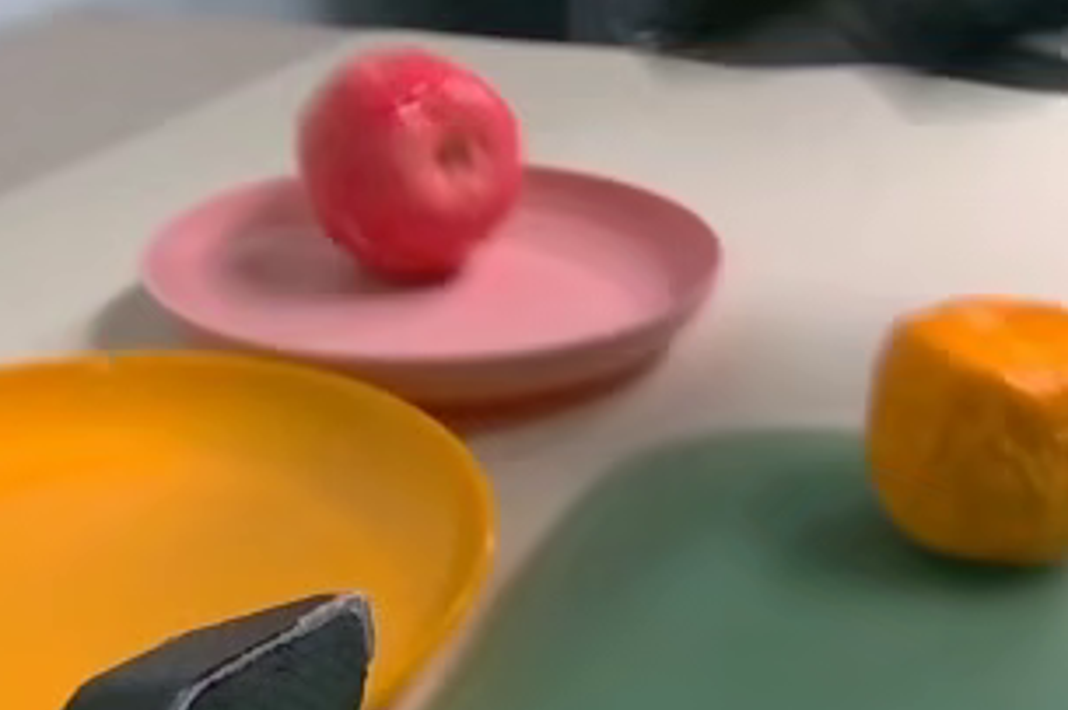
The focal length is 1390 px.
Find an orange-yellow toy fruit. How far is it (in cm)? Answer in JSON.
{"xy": [1010, 403], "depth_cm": 31.7}
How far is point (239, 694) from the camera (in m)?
0.08
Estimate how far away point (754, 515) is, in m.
0.36
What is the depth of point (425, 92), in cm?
45.8
